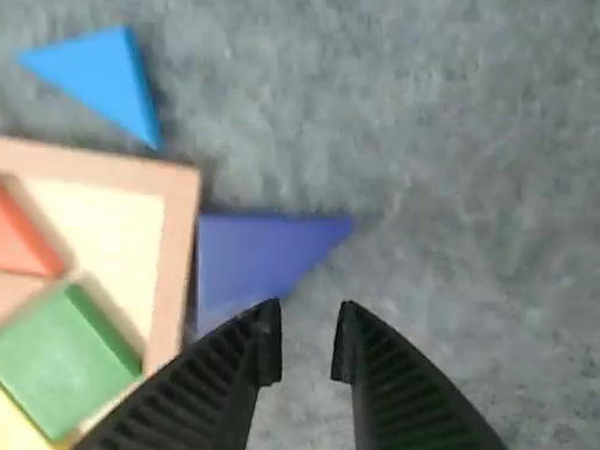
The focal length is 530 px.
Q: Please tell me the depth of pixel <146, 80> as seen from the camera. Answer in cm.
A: 15.7
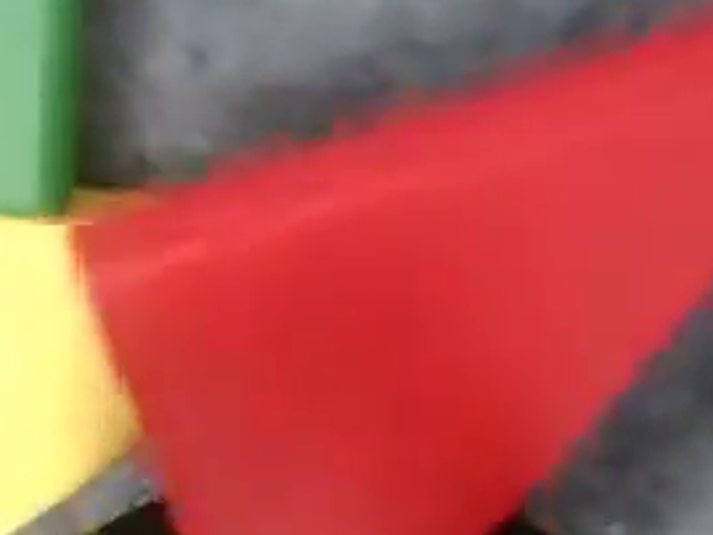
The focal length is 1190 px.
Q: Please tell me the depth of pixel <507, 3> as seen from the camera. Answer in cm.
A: 9.9
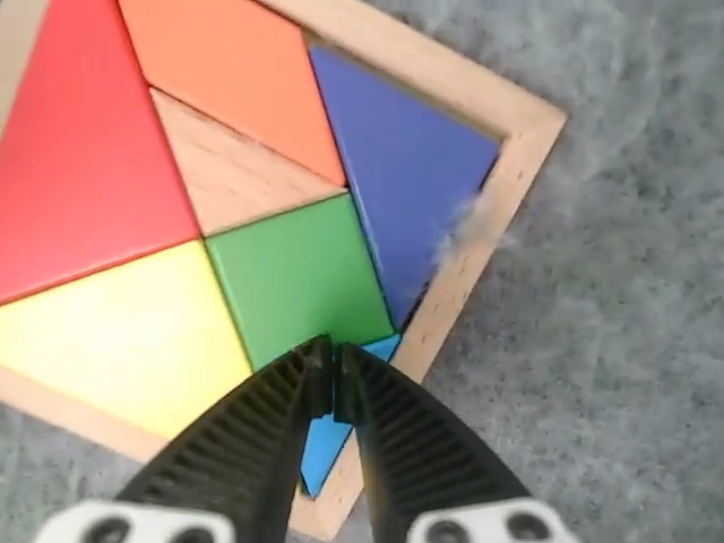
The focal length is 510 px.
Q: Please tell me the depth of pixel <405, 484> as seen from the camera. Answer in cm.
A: 8.4
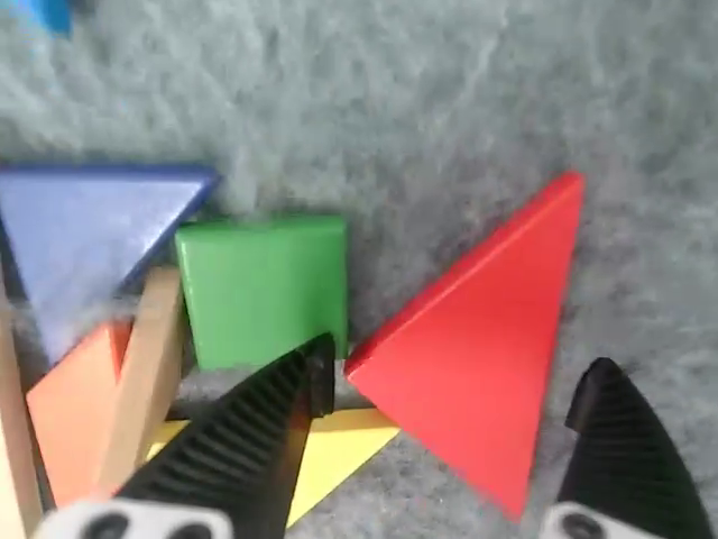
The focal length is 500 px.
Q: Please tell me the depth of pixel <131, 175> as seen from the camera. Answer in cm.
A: 10.2
